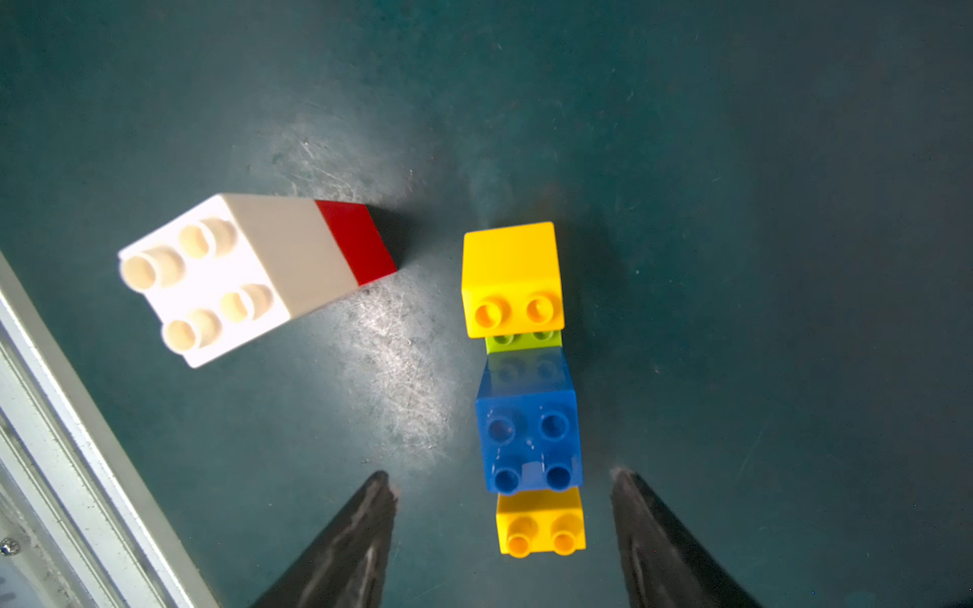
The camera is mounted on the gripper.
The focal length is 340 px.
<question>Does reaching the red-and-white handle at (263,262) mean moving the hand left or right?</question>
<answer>Left</answer>
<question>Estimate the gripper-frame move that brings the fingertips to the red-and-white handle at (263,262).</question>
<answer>Left by 60 mm, up by 59 mm and forward by 15 mm</answer>
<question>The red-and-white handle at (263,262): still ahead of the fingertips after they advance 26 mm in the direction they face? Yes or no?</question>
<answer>No</answer>
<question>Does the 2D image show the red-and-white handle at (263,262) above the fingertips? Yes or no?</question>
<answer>Yes</answer>
